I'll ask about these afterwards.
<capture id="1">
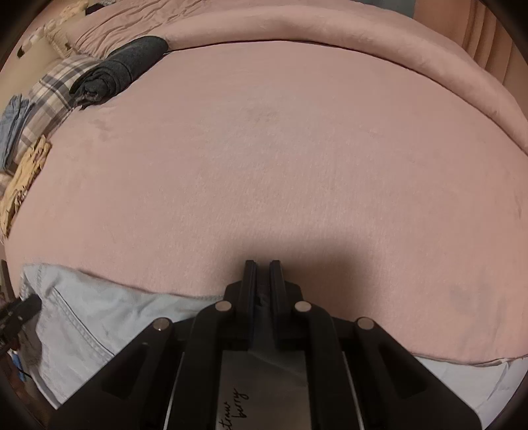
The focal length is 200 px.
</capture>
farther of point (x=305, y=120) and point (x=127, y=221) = point (x=305, y=120)
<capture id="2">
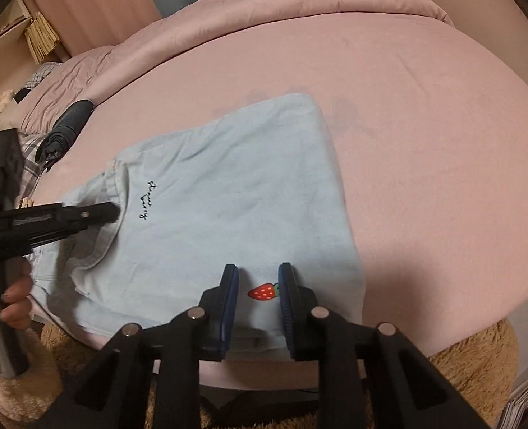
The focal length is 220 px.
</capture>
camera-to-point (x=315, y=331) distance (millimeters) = 68
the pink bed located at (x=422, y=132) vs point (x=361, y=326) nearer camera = point (x=361, y=326)
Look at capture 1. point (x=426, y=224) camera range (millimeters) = 115
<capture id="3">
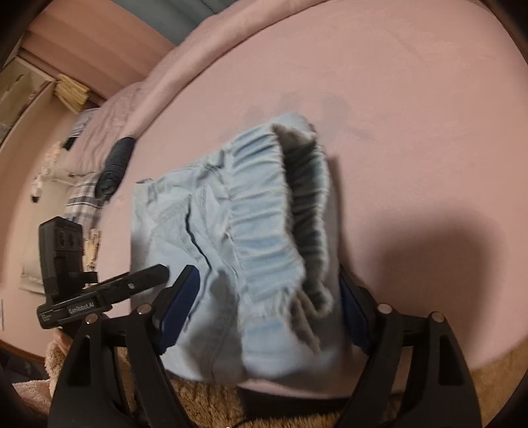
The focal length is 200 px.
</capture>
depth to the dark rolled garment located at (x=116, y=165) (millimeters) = 543
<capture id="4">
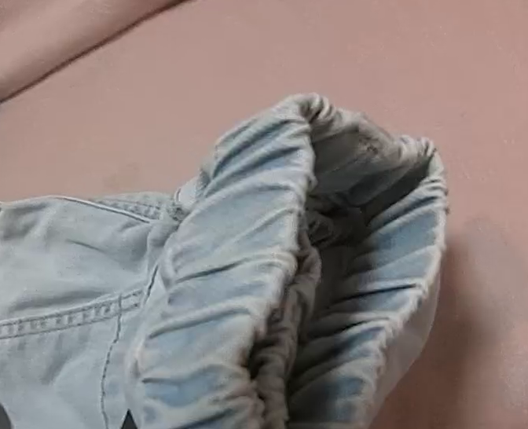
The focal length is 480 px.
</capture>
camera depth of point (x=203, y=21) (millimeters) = 456
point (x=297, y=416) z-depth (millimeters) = 83
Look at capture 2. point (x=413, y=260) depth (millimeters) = 105
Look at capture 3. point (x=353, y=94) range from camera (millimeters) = 134
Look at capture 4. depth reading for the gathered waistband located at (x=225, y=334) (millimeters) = 71
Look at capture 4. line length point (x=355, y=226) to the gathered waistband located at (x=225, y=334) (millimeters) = 52
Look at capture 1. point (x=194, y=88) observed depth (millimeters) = 219
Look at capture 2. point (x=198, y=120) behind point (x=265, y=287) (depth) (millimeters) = 111
